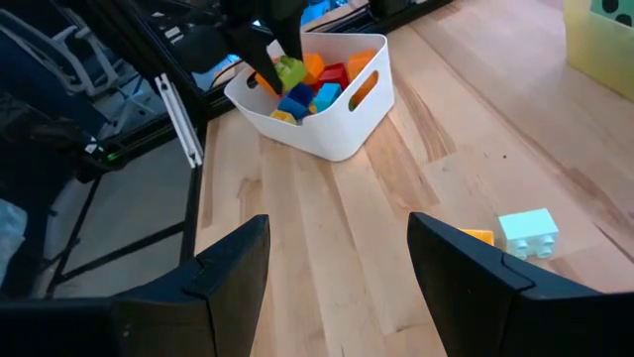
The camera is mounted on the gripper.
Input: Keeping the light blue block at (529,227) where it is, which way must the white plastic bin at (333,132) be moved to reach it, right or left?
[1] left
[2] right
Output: [2] right
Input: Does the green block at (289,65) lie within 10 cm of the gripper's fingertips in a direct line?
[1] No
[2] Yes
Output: [1] No
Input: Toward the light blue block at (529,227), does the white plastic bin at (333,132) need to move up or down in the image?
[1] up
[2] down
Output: [2] down
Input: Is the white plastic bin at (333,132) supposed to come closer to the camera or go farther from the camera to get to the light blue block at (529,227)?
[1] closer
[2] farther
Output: [1] closer
